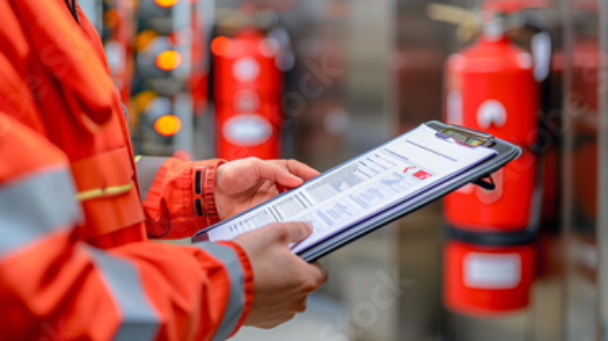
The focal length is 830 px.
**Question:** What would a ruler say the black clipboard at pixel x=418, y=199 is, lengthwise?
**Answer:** 29.6 cm

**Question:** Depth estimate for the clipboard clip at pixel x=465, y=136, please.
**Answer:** 80.4 cm

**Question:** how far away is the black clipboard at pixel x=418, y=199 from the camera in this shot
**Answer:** 71.2 cm

